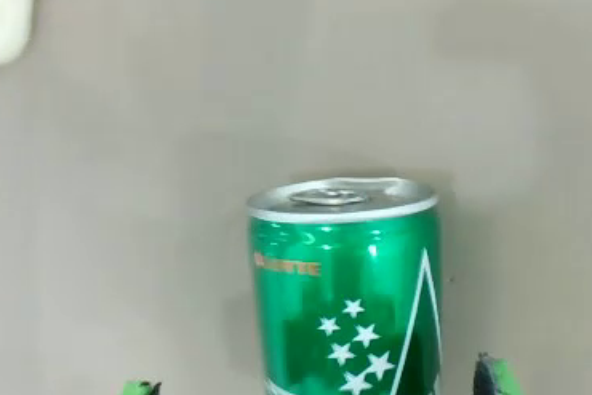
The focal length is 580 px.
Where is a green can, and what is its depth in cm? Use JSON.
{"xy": [344, 258], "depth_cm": 14.0}
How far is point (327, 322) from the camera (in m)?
0.144
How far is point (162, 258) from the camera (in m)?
0.211
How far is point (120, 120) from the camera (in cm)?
20.1
